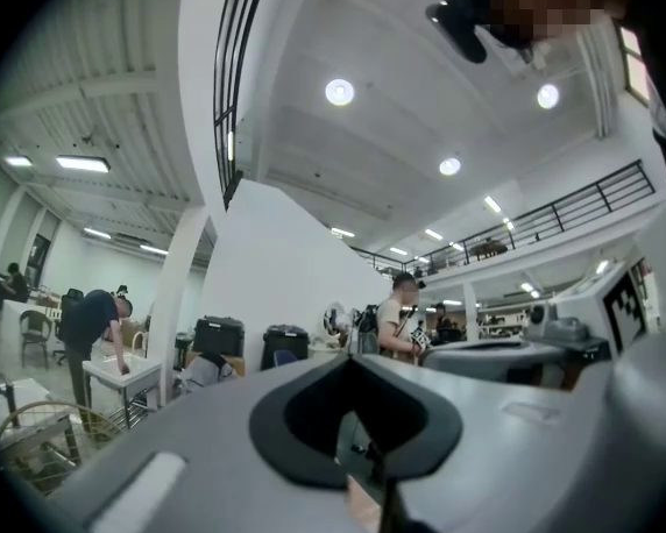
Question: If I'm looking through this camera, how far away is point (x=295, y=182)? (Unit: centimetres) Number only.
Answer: 617.2

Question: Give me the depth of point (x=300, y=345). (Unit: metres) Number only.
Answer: 2.050

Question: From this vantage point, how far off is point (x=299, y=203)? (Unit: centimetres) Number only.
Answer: 719.6

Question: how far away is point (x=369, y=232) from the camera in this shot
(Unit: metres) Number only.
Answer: 8.510

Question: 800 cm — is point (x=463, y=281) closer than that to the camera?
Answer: yes

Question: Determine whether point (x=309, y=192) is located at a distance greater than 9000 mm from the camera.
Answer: no

